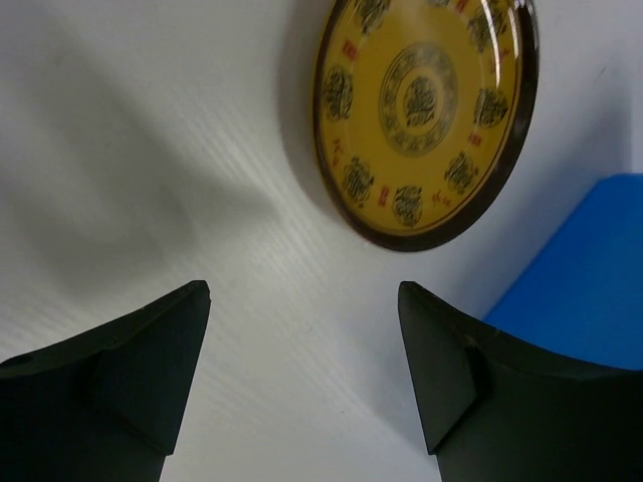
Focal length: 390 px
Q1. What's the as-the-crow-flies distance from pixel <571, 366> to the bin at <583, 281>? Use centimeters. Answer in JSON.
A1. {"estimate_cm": 25.3}

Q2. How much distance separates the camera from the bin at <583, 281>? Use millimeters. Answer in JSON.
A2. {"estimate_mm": 279}

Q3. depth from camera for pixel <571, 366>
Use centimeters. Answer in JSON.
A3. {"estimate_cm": 7.0}

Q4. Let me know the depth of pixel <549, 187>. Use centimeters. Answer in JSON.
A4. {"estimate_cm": 29.9}

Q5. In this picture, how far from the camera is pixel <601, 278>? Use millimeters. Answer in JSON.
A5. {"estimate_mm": 273}

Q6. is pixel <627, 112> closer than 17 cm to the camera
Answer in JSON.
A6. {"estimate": false}

